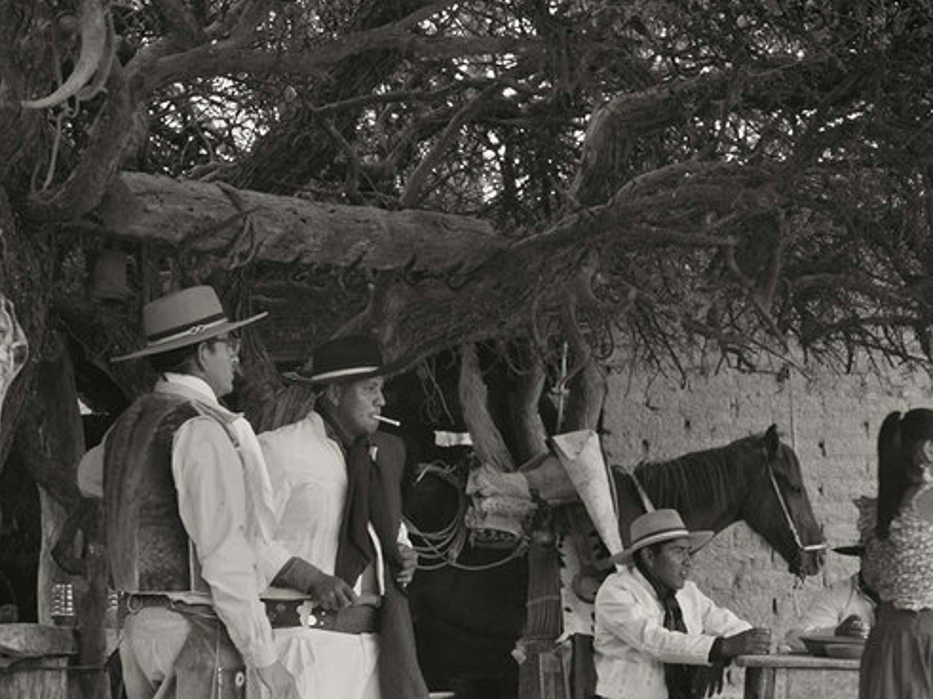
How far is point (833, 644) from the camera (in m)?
8.30
